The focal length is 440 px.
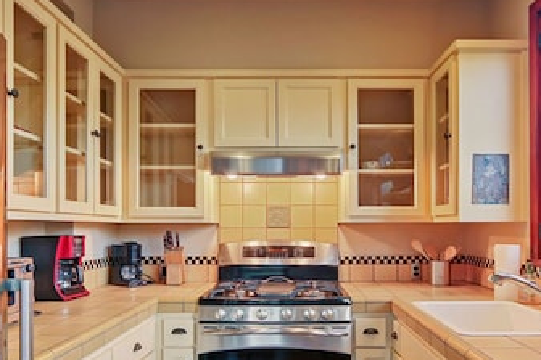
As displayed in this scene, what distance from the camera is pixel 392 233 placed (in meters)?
2.75

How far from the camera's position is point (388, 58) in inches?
110

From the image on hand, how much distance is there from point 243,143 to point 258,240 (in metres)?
0.62

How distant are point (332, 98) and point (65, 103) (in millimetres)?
1367

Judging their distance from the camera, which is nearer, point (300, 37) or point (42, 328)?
point (42, 328)

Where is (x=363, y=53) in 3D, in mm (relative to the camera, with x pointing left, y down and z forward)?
(-574, -759, 2814)

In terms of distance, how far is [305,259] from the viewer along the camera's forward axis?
269 centimetres

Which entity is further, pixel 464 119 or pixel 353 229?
pixel 353 229

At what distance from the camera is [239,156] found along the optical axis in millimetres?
2450

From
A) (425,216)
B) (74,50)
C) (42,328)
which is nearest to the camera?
(42,328)

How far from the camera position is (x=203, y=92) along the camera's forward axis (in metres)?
2.59

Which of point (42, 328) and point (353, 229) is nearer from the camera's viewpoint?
point (42, 328)

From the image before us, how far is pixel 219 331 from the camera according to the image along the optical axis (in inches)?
80.7

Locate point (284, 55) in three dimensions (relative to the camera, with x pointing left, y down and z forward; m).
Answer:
(-0.09, -0.75, 2.82)

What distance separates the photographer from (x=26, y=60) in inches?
68.6

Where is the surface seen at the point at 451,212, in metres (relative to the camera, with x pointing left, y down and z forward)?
(-0.93, 0.18, 2.23)

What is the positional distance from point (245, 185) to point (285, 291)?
2.52 ft

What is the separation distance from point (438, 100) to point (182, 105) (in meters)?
1.44

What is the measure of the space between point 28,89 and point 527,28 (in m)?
2.29

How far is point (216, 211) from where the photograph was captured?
272 cm

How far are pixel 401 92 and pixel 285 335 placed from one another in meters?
1.52

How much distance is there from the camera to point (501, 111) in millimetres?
2212

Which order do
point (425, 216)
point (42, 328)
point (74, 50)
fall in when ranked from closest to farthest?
point (42, 328)
point (74, 50)
point (425, 216)
